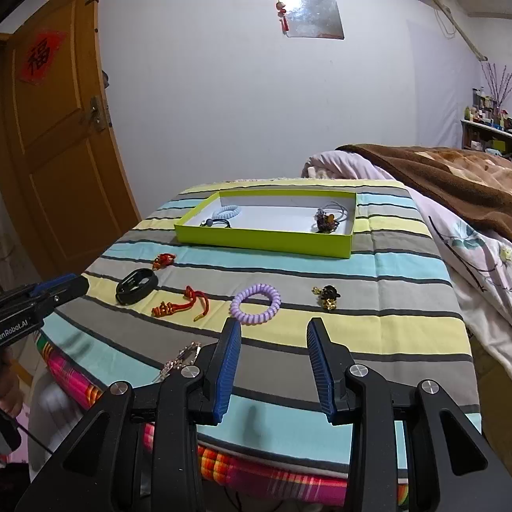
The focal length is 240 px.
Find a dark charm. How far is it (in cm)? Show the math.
Location: (329, 297)
Opposite edges: (322, 287), (335, 308)
Apparent span = sqrt((335 - 322)^2 + (308 - 287)^2) = 25 px
True span ≈ 2.5 cm
Distance from the camera = focal length * true span / apparent span = 240 * 2.5 / 25 = 24.0 cm
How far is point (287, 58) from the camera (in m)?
1.035
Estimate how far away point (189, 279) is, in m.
0.306
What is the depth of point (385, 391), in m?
0.065
